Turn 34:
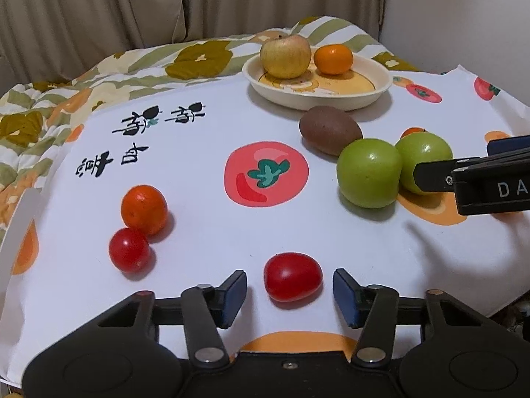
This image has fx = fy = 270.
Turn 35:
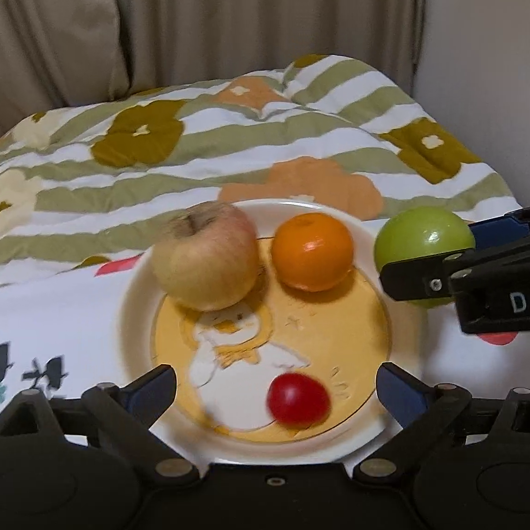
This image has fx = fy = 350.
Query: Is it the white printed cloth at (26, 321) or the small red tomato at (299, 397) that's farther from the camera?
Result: The white printed cloth lies farther out.
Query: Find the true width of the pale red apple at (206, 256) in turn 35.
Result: Best guess: 7.0 centimeters.
